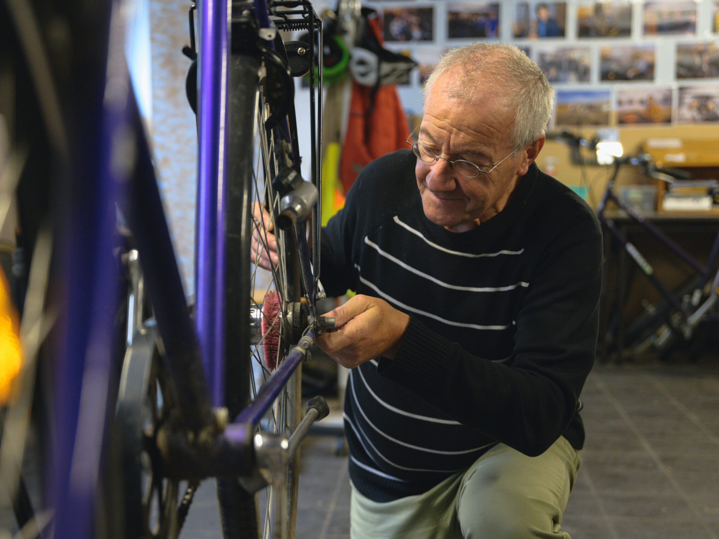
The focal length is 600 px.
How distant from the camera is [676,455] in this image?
200 centimetres

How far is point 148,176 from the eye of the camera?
0.35m

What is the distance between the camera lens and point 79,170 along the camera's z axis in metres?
0.29

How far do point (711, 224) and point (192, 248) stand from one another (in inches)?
95.6

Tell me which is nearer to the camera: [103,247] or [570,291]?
[103,247]

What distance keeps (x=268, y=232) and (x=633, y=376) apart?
8.21 ft

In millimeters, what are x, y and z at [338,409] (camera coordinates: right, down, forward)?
(-77, 512, 2199)

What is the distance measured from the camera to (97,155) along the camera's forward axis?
0.30 m

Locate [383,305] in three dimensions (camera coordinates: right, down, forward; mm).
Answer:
(28, 42, 706)

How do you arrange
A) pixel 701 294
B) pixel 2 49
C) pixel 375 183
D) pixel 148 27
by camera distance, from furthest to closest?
pixel 701 294 > pixel 148 27 > pixel 375 183 > pixel 2 49

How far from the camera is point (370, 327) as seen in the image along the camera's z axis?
0.68 m

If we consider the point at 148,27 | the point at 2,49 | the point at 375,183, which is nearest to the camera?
the point at 2,49

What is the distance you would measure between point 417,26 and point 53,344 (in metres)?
3.50

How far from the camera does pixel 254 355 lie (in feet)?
2.22

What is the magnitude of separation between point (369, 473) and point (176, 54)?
1510 mm

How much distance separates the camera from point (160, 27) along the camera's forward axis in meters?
1.91

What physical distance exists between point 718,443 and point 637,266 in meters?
1.28

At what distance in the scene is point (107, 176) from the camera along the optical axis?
1.00 ft

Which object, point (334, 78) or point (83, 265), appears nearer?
point (83, 265)

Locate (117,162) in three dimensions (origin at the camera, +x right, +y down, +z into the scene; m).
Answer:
(-0.12, -0.05, 0.31)

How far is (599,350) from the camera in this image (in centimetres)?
305

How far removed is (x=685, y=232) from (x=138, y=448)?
3.32 meters
